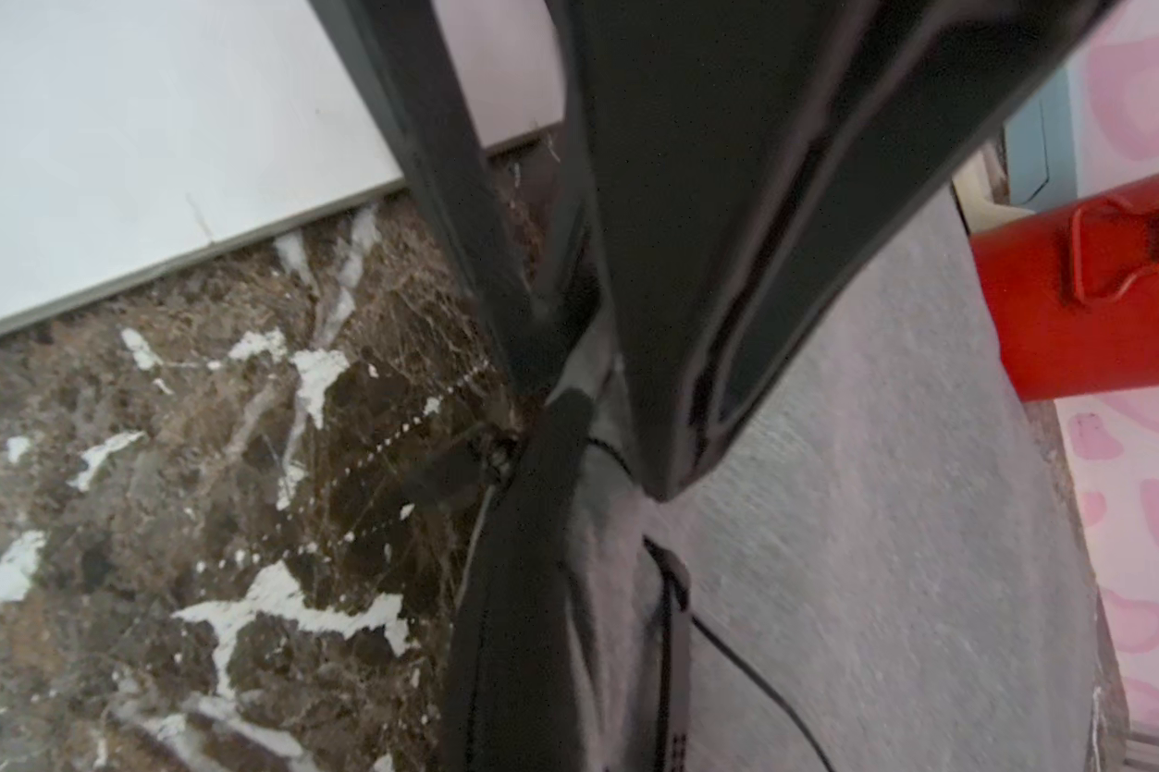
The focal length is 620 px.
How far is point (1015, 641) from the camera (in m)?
0.26
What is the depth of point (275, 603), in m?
0.14
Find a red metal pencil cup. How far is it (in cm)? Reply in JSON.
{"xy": [1116, 278], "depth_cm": 26.8}
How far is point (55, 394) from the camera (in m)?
0.12
